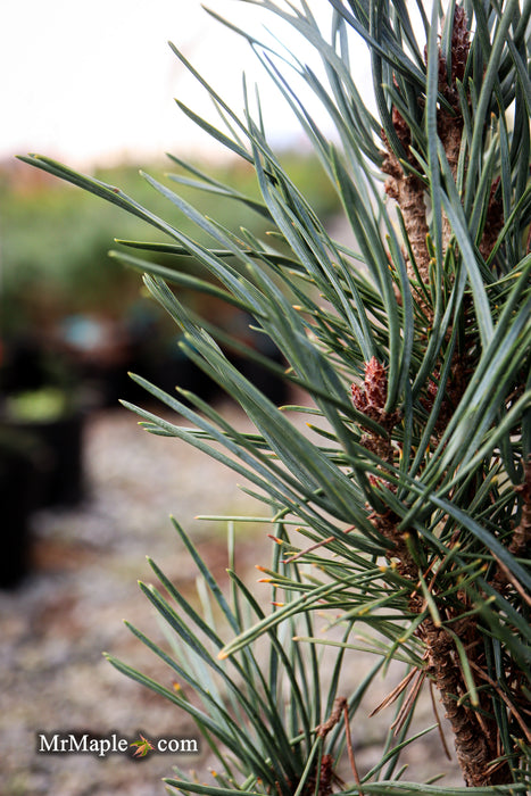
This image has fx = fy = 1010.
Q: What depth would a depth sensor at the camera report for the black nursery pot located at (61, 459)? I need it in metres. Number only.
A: 2.41
